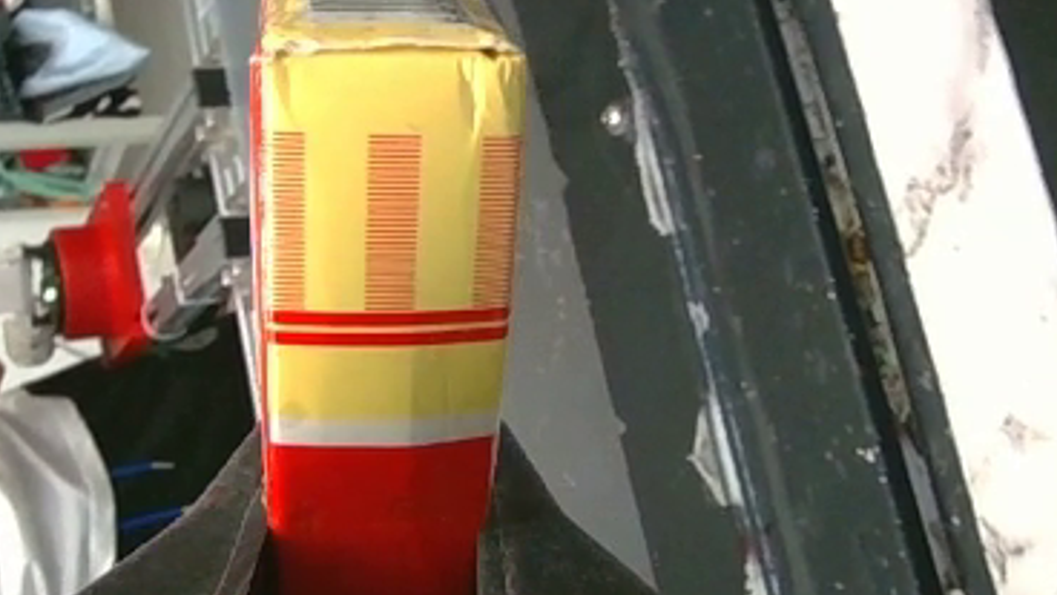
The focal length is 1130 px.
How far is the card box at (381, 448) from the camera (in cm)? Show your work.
True size ≈ 1.9 cm
Endpoints: (265, 448), (495, 448)
Size in pixels = 495 - 265 = 230 px
Distance = focal length * true size / size in pixels = 1130 * 1.9 / 230 = 9.3 cm
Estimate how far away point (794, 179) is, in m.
0.353
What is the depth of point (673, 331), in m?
0.408
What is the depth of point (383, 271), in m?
0.088
